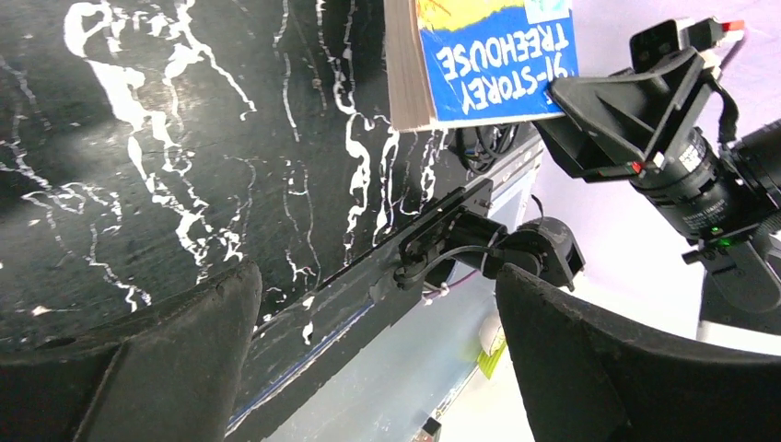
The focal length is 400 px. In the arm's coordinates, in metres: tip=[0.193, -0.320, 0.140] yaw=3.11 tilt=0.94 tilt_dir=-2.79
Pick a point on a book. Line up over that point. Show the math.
Book: pixel (478, 52)
Spot straight below the gripper: (196, 179)
Error right in the image ~ 0.149 m
Error up in the image ~ 0.054 m
Image right, in the arm's axes = (cos(yaw), sin(yaw)) = (cos(3.11), sin(3.11)) = (-1.000, 0.032)
Image up, in the arm's axes = (-sin(yaw), cos(yaw)) = (-0.032, -1.000)
Move = error right * image right + error up * image up = 0.149 * (-1.000, 0.032) + 0.054 * (-0.032, -1.000) = (-0.151, -0.049) m
Target = tip + move = (0.193, -0.320) + (-0.151, -0.049) = (0.042, -0.369) m
Length of the move = sqrt((-0.151)**2 + (-0.049)**2) = 0.159 m
Lined up to begin with (within 0.02 m)? 0.159 >= 0.02, so no
